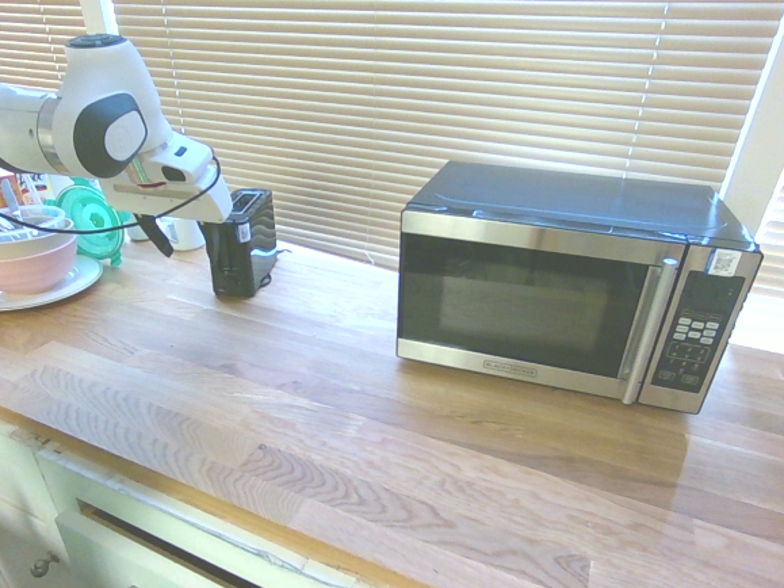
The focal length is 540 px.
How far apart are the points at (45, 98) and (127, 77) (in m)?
0.093
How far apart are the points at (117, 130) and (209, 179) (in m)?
0.145
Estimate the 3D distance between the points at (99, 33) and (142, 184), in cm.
18.9
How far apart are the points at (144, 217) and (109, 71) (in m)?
0.255
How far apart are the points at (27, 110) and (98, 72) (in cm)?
8.7
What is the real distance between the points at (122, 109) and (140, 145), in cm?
4.7
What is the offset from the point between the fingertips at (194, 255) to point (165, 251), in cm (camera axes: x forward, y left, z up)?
-0.6, 4.5, 0.6
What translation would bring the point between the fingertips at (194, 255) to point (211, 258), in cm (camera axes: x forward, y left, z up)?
-2.7, -3.7, -0.8
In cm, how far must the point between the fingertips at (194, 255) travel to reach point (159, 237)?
6.0
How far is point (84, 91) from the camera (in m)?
0.596
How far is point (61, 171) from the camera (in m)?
0.627
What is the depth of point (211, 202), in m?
0.751
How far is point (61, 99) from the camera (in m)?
0.591
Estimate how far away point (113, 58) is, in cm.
61.8
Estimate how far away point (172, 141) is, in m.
0.726
